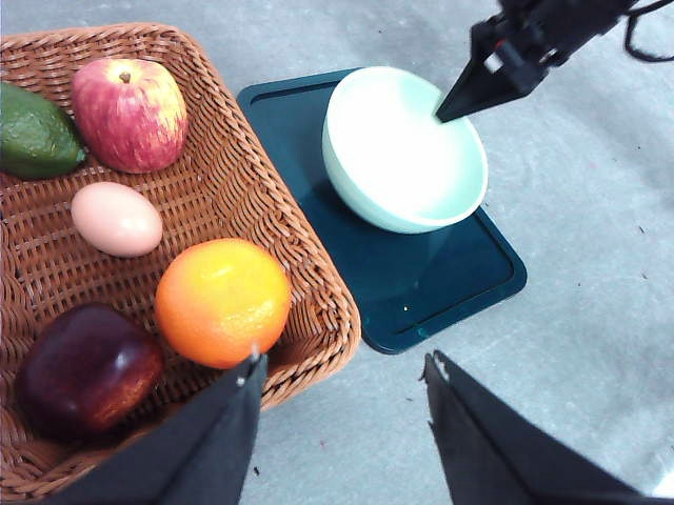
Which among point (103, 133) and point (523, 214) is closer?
point (103, 133)

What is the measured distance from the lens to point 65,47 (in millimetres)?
339

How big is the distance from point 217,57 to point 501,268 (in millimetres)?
325

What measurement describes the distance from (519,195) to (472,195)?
115 mm

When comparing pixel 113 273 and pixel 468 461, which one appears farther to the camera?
pixel 113 273

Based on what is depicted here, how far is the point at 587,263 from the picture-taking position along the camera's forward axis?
1.476ft

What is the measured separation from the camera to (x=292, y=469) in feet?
0.967

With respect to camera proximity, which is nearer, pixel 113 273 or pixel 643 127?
pixel 113 273

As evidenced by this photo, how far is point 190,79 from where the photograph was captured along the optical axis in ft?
1.197

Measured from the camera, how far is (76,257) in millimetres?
316

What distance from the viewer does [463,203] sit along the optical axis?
1.251ft

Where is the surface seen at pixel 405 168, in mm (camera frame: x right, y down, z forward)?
(49, -74, 425)

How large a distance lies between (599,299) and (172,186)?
376mm

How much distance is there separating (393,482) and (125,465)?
26.4 cm

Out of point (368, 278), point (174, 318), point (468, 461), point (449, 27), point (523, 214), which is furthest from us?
point (449, 27)

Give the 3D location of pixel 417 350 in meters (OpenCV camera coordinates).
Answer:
(0.050, 0.074, 0.358)

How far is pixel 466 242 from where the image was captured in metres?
0.419

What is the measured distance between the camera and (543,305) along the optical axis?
411mm

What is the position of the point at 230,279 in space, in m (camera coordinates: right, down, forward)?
(-0.067, 0.015, 0.268)

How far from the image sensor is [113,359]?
23.5cm

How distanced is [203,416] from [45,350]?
0.594ft

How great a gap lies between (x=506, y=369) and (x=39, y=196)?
0.357m

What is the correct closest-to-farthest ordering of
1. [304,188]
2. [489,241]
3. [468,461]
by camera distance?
[468,461], [304,188], [489,241]
